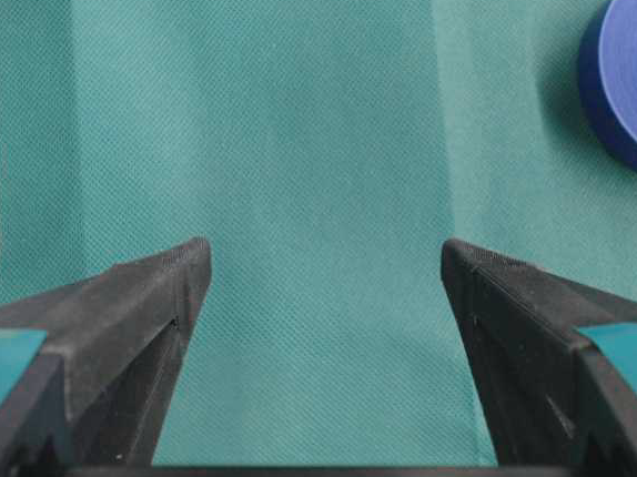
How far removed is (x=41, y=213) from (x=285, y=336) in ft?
0.29

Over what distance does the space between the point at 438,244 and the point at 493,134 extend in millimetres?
41

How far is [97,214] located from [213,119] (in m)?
0.05

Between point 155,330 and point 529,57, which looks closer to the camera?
point 155,330

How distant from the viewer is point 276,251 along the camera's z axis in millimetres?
230

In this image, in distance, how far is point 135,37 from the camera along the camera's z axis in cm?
23.4

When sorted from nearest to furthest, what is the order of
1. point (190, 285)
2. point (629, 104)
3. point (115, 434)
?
1. point (115, 434)
2. point (190, 285)
3. point (629, 104)

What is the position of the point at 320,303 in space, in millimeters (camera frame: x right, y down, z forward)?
(1, 21, 229)

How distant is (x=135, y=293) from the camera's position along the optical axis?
120 mm

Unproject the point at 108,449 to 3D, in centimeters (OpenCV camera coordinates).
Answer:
(-3.7, 3.7, 12.4)

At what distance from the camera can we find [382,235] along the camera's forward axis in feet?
0.76

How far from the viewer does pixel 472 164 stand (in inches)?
9.24

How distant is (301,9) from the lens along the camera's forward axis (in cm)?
23.7

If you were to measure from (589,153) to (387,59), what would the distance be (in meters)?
0.07

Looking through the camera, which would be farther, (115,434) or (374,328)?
(374,328)

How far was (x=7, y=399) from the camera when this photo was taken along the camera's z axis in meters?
0.09

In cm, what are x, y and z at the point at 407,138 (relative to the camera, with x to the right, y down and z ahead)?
(3.0, -3.3, 23.5)

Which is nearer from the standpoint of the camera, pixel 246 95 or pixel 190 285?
pixel 190 285

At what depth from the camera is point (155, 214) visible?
229mm

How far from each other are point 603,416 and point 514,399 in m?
0.04

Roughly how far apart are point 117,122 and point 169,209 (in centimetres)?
3.4

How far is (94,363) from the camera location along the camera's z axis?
4.04 inches

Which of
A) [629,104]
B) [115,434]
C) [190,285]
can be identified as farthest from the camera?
[629,104]
